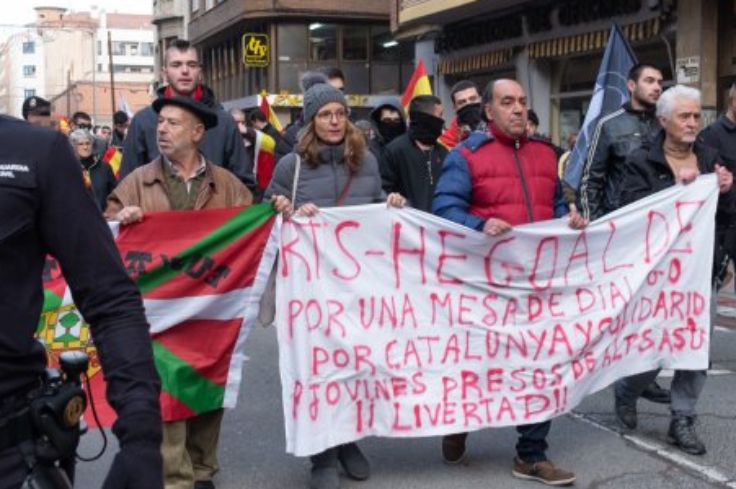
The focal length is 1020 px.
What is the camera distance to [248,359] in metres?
8.10

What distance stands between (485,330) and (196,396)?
1483mm

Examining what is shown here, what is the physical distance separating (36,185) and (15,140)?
0.34ft

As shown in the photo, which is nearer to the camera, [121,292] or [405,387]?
[121,292]

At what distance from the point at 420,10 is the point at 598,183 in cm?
1710

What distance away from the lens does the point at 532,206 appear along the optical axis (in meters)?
5.19

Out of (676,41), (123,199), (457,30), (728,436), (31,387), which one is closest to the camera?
(31,387)

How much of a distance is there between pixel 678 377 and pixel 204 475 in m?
2.60

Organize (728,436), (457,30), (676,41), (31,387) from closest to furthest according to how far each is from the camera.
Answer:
(31,387)
(728,436)
(676,41)
(457,30)

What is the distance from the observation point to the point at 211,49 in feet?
140

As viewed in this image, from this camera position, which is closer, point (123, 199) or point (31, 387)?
point (31, 387)

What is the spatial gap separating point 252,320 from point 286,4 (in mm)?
30425

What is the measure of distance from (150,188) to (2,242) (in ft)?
8.98

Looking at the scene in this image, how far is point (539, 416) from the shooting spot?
510 cm

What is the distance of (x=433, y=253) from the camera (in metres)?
5.16

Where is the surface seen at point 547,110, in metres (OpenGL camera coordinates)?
(3.62, 2.72, -20.74)

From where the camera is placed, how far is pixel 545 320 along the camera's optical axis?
5247mm

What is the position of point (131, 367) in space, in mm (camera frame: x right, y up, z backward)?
(-513, -267, -2219)

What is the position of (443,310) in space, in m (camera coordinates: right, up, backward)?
(0.38, -0.33, -5.16)

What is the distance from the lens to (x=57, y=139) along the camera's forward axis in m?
2.25

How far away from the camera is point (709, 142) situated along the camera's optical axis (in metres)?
7.23

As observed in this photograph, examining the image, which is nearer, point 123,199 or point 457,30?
point 123,199

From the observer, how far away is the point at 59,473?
218cm
